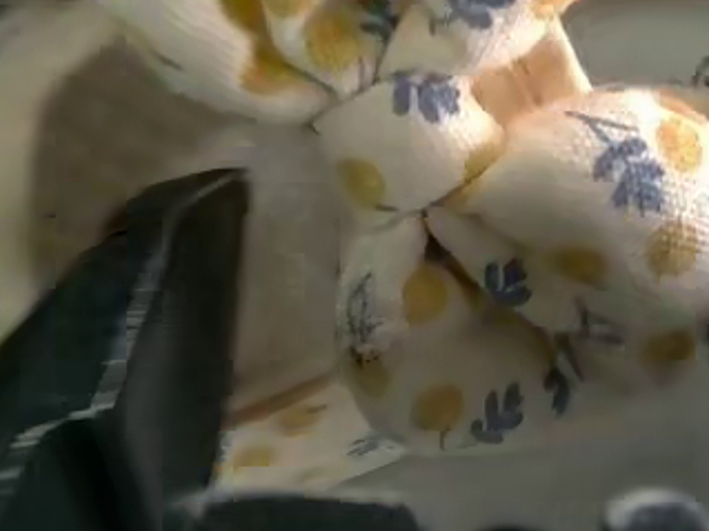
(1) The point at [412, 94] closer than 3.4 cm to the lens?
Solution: no
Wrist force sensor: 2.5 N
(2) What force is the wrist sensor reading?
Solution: The wrist sensor is reading 2.5 N.
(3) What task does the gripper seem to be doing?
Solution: Handling a knotted cloth
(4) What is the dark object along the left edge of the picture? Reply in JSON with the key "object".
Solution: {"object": "gripper finger"}
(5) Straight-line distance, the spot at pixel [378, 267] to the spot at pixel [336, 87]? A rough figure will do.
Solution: approximately 2 cm
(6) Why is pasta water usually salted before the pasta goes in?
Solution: Salting the water seasons the pasta as it cooks.
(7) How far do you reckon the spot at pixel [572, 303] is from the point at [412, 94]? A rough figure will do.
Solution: approximately 3 cm
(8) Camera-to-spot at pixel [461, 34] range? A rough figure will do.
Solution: approximately 8 cm
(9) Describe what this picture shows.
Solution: A dark gripper is close to a bunched and knotted piece of cream fabric printed with yellow and blue plant-like shapes.
